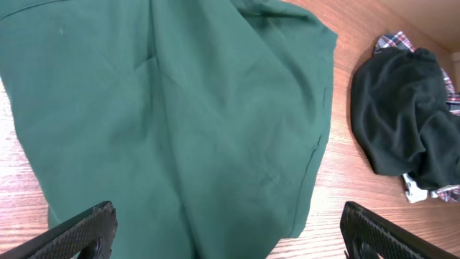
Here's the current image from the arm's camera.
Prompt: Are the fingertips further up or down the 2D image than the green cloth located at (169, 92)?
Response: Down

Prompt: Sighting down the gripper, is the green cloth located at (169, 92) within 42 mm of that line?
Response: No

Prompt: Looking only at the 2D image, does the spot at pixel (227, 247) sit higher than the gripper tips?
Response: No

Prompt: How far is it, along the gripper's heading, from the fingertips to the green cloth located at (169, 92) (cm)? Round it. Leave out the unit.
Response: 18

